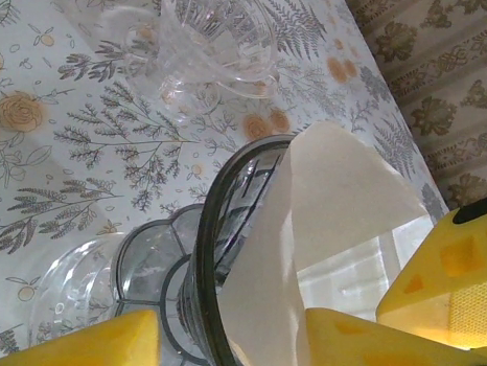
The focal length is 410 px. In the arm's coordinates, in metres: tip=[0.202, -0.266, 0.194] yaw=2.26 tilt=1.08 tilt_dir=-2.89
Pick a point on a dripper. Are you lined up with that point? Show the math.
Dripper: pixel (210, 283)
Spot straight below the gripper: (206, 331)
Error right in the picture ≈ 0.001 m
Error up in the picture ≈ 0.012 m
Picture right, in the arm's axes = (cos(yaw), sin(yaw)) = (cos(2.26), sin(2.26)) = (-0.636, 0.772)
Picture up, in the arm's axes = (-sin(yaw), cos(yaw)) = (-0.772, -0.636)
Move = error right × picture right + error up × picture up = 0.001 × (-0.636, 0.772) + 0.012 × (-0.772, -0.636) = (-0.010, -0.007) m
Goal = tip + move = (0.202, -0.266) + (-0.010, -0.007) = (0.192, -0.273) m
Distance to move = √((-0.010)² + (-0.007)²) = 0.012 m
Lined up (within 0.02 m)? 0.012 < 0.02, so yes
